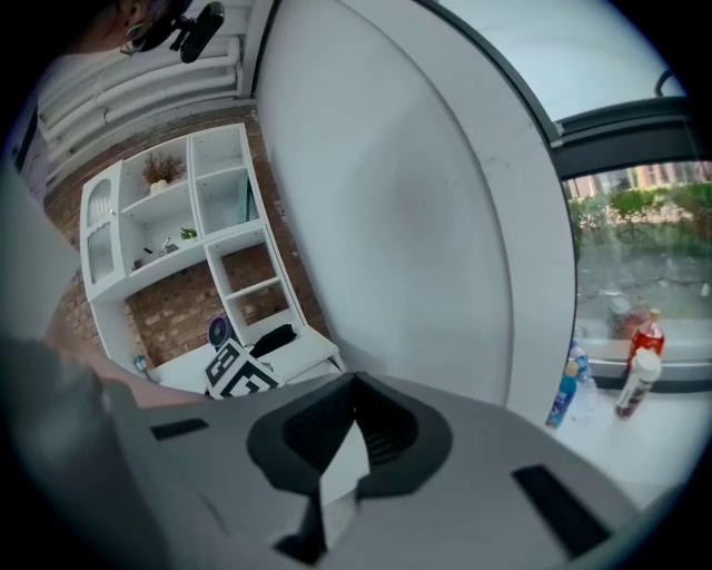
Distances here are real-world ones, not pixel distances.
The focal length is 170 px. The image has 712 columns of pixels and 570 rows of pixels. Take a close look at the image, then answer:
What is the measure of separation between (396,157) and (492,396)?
0.572 m

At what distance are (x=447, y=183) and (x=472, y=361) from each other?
366mm

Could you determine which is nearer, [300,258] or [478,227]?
[478,227]

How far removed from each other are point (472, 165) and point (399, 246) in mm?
221

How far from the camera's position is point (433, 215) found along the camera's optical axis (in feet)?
0.937

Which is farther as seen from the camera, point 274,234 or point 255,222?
point 274,234

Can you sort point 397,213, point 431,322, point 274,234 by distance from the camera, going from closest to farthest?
point 397,213 < point 431,322 < point 274,234

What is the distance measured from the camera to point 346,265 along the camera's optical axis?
60.5 centimetres

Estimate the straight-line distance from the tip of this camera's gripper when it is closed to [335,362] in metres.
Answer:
0.405

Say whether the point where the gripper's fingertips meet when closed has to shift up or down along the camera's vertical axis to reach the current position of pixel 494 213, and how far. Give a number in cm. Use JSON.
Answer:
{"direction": "up", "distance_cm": 16.2}

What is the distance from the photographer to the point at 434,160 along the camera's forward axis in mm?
238

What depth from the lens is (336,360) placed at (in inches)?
18.23

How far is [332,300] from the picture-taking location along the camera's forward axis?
0.848m

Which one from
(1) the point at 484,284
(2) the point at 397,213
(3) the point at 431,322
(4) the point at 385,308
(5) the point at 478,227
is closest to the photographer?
(5) the point at 478,227

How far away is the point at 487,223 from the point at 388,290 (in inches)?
11.76

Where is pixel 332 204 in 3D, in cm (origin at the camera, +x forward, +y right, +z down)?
(53.6, -8.7, -27.7)

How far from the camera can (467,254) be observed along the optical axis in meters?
0.260

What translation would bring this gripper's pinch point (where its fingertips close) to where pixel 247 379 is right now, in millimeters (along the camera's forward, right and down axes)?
(52, -120, 55)

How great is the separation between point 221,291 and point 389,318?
665 mm

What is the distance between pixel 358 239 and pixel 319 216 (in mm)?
248

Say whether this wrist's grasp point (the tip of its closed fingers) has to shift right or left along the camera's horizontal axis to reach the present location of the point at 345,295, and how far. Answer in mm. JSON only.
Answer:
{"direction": "left", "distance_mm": 45}

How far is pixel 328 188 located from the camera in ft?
1.695

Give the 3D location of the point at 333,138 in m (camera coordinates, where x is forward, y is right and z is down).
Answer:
(0.401, -0.072, -0.435)

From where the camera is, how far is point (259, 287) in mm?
702

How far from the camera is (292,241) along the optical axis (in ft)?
3.298

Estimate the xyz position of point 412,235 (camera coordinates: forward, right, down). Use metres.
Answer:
(0.341, 0.116, -0.107)
